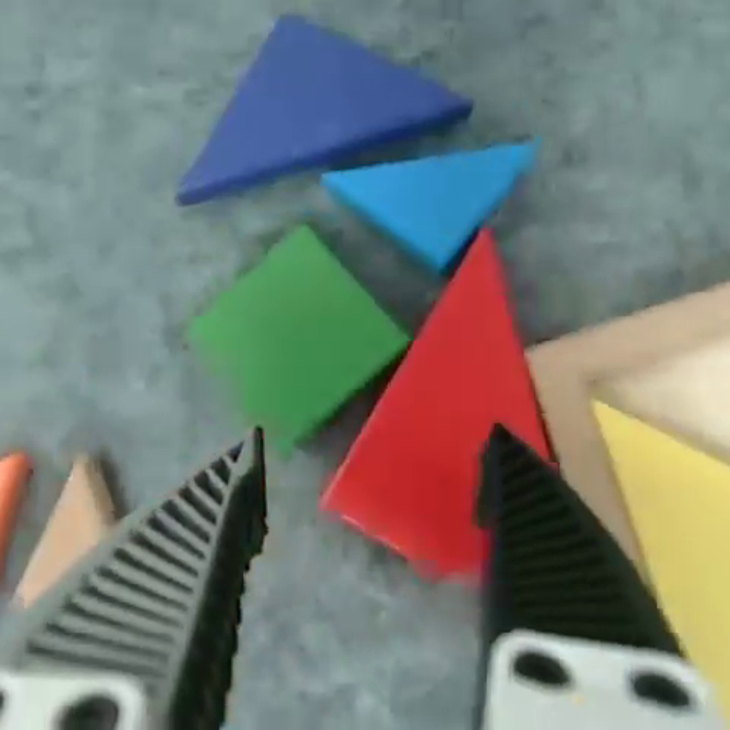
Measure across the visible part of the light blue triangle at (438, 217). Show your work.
Physical size ~ 2.4 cm
Edge pixels: (429, 156), (447, 267)
Size in pixels = sqrt((447 - 429)**2 + (267 - 156)**2) = 112 px
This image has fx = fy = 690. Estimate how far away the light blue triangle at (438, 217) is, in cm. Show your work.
Depth = focal length * physical size / size in pixels = 690 * 2.4 / 112 = 14.8 cm
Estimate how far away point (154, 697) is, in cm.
7.2
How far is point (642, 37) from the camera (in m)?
0.158
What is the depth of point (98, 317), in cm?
16.1
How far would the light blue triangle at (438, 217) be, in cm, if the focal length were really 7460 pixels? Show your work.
Depth = focal length * physical size / size in pixels = 7460 * 2.4 / 112 = 159.9 cm
